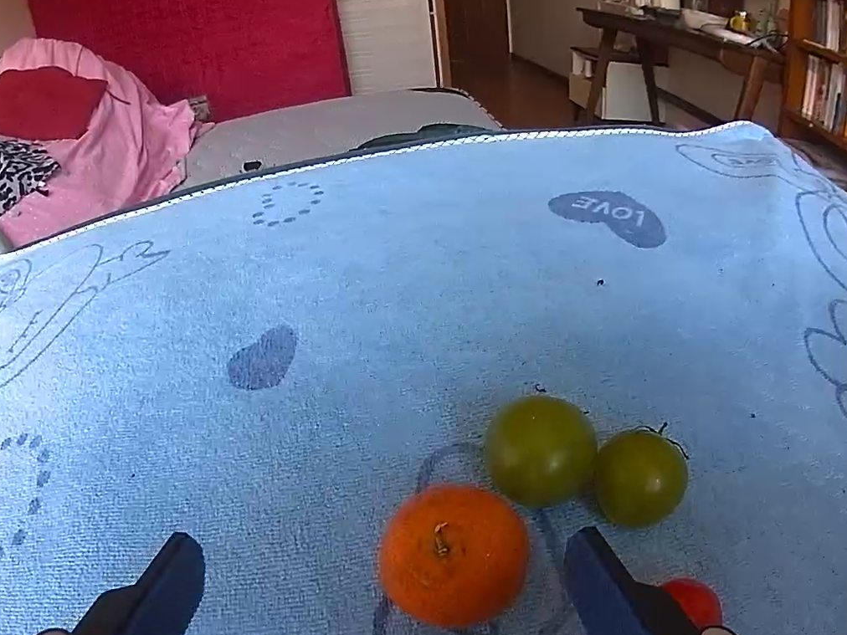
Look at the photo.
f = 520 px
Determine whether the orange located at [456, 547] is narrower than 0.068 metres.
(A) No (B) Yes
(B)
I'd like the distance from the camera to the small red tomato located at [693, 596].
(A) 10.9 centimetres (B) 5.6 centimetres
(A)
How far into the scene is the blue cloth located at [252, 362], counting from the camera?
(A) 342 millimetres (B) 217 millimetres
(B)
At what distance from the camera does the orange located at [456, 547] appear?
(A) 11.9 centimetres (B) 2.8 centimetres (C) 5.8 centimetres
(A)
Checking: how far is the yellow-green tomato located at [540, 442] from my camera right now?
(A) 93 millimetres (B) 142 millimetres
(B)
